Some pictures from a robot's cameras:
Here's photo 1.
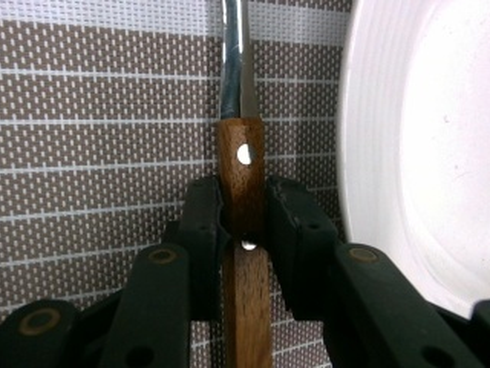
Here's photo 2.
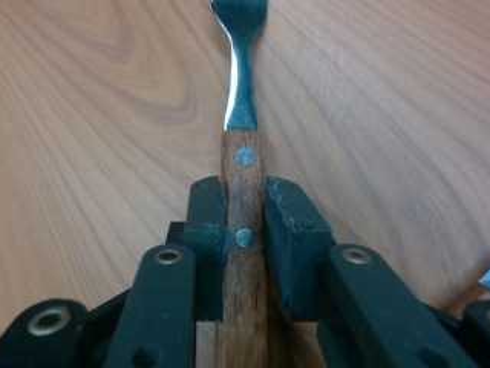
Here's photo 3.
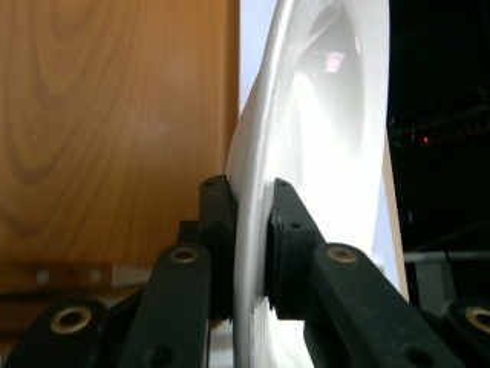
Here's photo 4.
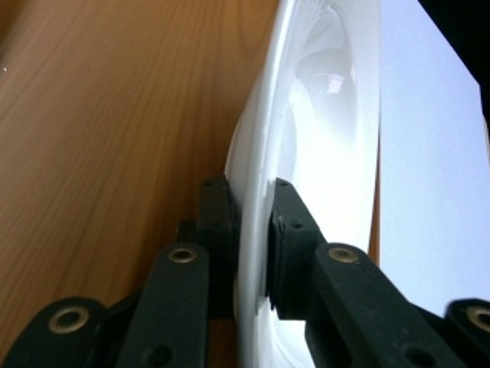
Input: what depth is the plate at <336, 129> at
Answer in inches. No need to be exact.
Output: Measured from the camera, the plate at <336, 129> is 8 inches away.
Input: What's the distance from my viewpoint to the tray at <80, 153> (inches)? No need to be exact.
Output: The tray at <80, 153> appears at a camera distance of 5 inches.
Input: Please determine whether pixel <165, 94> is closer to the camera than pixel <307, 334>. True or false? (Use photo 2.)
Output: false
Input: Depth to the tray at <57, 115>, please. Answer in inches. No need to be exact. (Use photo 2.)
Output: The distance between the lens and the tray at <57, 115> is 6 inches.
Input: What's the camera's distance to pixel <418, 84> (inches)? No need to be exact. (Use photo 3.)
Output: From where the picture was taken, pixel <418, 84> is about 60 inches away.
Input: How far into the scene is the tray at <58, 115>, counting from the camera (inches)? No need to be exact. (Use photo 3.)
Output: The scene depth at the tray at <58, 115> is 7 inches.
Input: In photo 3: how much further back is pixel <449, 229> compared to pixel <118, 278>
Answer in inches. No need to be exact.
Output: The difference in camera distance, pixel <449, 229> minus pixel <118, 278>, is 61 inches.
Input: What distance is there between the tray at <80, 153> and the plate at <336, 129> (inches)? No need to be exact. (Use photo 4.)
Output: The segment joining the tray at <80, 153> and the plate at <336, 129> has a length of 5 inches.
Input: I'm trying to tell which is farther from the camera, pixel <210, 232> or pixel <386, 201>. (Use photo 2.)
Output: Comparing pixel <386, 201> and pixel <210, 232>, the more distant object is pixel <386, 201>.
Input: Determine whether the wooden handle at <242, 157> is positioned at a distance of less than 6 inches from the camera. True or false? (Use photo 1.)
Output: true
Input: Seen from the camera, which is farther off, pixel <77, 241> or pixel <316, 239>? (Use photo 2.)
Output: When pixel <77, 241> and pixel <316, 239> are compared by camera distance, the farther is pixel <77, 241>.
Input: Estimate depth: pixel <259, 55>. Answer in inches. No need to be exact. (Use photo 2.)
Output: The estimated depth of pixel <259, 55> from the camera is 5 inches.
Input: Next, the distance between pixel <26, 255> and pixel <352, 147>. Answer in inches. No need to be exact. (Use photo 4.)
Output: Going straight from pixel <26, 255> to pixel <352, 147> covers 7 inches.
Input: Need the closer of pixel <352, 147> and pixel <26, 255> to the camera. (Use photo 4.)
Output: Of pixel <352, 147> and pixel <26, 255>, the shallower in depth is pixel <26, 255>.
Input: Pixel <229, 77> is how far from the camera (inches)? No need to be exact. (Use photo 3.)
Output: The camera sees pixel <229, 77> at a depth of 12 inches.
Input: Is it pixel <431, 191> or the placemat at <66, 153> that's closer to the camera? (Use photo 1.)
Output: The nearer to the camera, of pixel <431, 191> and the placemat at <66, 153>, is the placemat at <66, 153>.
